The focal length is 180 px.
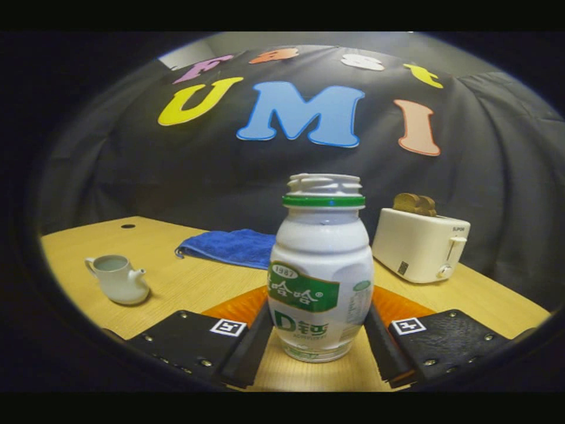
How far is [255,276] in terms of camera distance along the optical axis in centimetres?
28.9

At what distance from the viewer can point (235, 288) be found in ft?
0.798

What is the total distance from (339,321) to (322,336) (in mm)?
18

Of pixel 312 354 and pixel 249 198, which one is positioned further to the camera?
pixel 249 198

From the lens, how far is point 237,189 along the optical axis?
0.499 meters

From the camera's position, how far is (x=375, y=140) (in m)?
0.426

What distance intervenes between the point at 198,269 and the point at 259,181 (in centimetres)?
30.8

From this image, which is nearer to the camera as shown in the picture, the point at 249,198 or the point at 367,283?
the point at 367,283

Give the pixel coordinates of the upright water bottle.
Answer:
[321,271]

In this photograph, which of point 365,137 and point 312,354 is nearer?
point 312,354

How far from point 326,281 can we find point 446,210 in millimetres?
663

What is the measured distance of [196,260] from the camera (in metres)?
0.317

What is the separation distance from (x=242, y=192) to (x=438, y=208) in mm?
645

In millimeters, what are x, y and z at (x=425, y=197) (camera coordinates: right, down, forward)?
(322, -47, 306)

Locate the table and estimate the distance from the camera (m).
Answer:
[193,282], 0.238 m

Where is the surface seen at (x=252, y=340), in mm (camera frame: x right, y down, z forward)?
(-18, 70, 63)

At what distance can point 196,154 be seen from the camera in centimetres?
48.8

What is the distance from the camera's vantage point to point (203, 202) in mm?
517

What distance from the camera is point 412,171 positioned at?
1.394 ft
